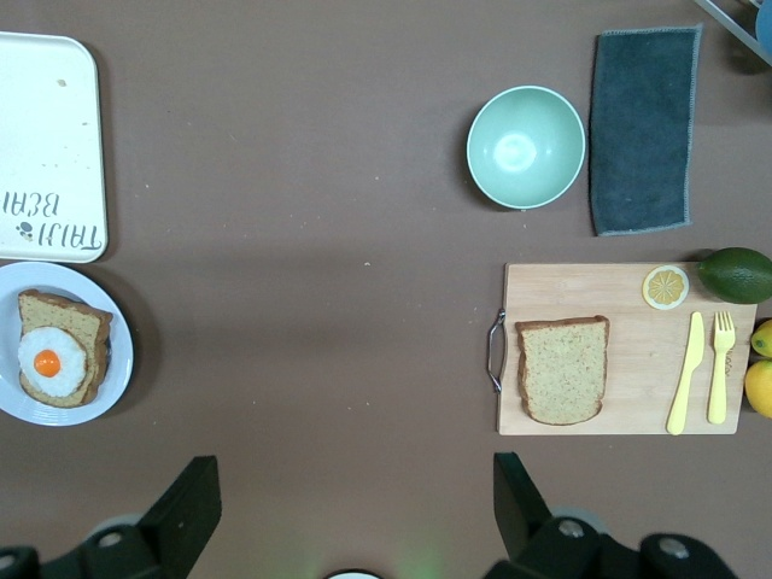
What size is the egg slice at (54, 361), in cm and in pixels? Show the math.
Physical span ≈ 8.0 cm
Edge pixels: (19, 361), (85, 361)
Span in pixels = 85 − 19 = 66 px
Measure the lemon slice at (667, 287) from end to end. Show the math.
Physical span ≈ 5.7 cm
Edge pixels: (643, 287), (688, 287)
Span in pixels = 688 − 643 = 45 px
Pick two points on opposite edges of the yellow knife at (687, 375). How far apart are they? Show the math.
Physical span ≈ 16.7 cm
Edge pixels: (674, 435), (701, 316)
Span in pixels = √((701 − 674)² + (435 − 316)²) = 122 px
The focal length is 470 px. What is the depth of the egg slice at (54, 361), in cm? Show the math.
Depth = focal length × physical span / span in pixels = 470 × 8.0 / 66 = 57.0 cm
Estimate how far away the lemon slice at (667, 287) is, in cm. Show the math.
Depth = focal length × physical span / span in pixels = 470 × 5.7 / 45 = 59.5 cm
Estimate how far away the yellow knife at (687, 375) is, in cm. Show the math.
Depth = focal length × physical span / span in pixels = 470 × 16.7 / 122 = 64.3 cm
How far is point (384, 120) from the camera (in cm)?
56.4
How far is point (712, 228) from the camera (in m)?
0.588
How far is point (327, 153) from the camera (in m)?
0.572
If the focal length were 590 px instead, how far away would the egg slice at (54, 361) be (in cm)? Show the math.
Depth = focal length × physical span / span in pixels = 590 × 8.0 / 66 = 71.5 cm
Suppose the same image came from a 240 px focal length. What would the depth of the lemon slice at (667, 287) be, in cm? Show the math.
Depth = focal length × physical span / span in pixels = 240 × 5.7 / 45 = 30.4 cm
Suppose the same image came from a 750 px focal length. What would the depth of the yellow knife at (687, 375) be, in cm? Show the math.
Depth = focal length × physical span / span in pixels = 750 × 16.7 / 122 = 102.7 cm
